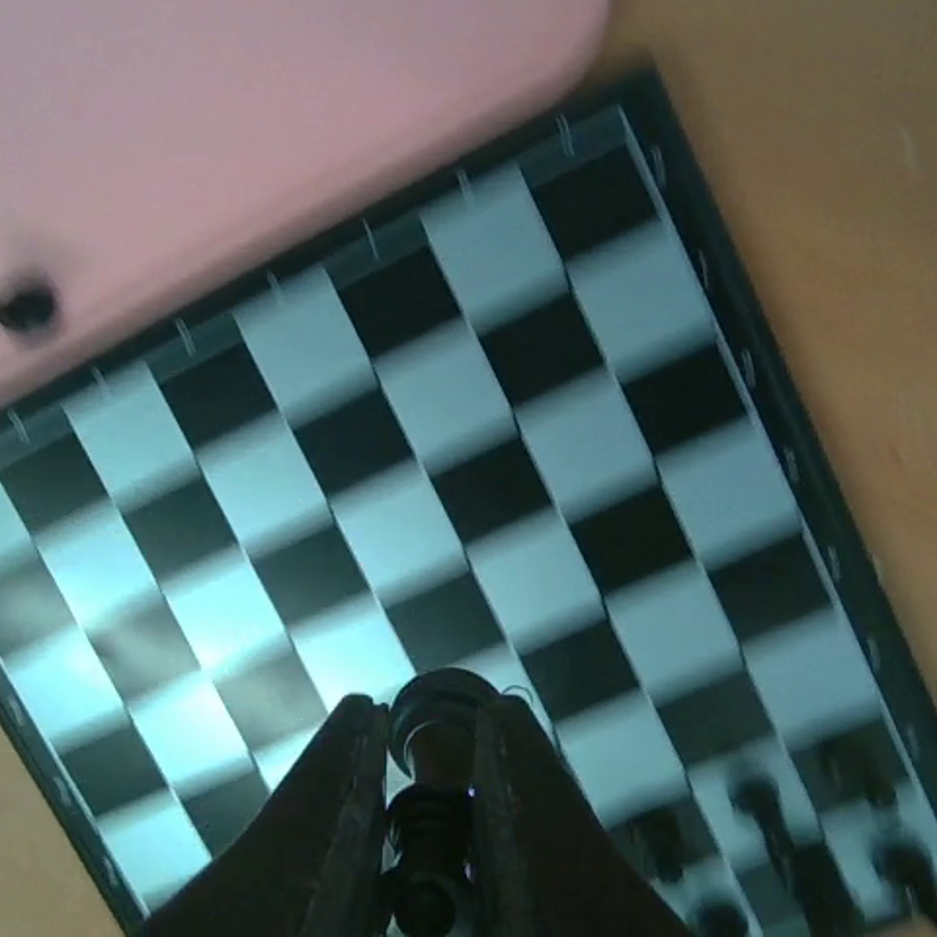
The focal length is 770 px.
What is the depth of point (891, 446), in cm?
23.8
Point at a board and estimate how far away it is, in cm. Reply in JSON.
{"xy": [490, 434], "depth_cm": 23.2}
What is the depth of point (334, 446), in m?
0.236
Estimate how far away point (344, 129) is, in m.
0.235
